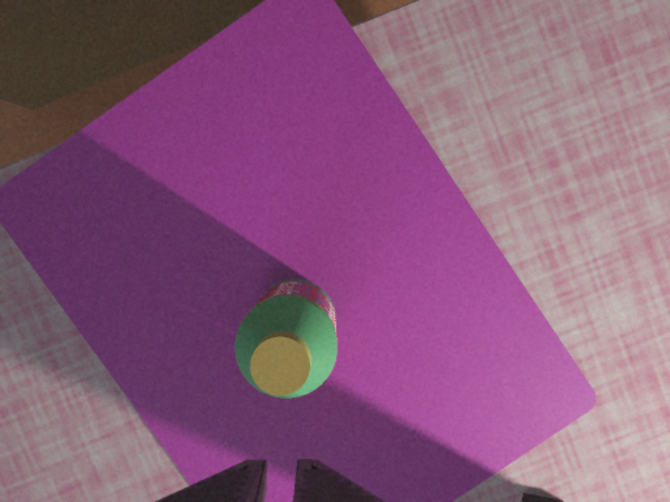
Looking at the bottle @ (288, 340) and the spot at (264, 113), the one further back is the spot at (264, 113).
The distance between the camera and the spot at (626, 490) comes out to 42.7 centimeters.
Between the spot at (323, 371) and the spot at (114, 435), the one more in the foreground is the spot at (323, 371).
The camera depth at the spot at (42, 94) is 118.0 centimeters.
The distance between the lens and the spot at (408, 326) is 41.5 centimeters.
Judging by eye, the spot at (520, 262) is 41.5 centimeters from the camera.
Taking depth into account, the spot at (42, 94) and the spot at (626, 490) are 122.4 centimeters apart.
